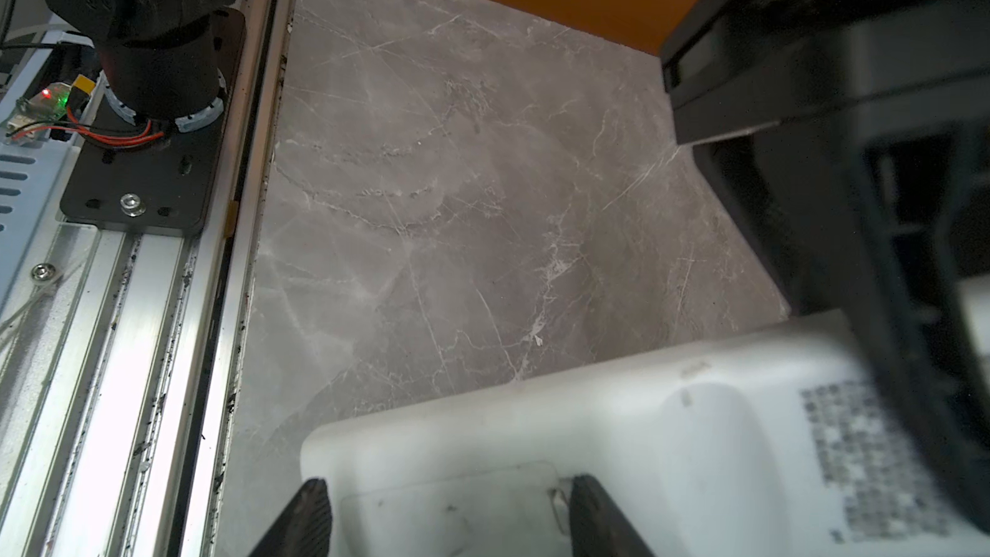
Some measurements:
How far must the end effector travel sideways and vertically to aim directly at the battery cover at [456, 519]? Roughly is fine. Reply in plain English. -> Relative to where the gripper currently aims, the battery cover at [456, 519] lies 0 cm right and 1 cm down.
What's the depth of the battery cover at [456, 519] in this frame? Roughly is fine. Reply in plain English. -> Along the camera's viewing axis, the battery cover at [456, 519] is 10 cm out.
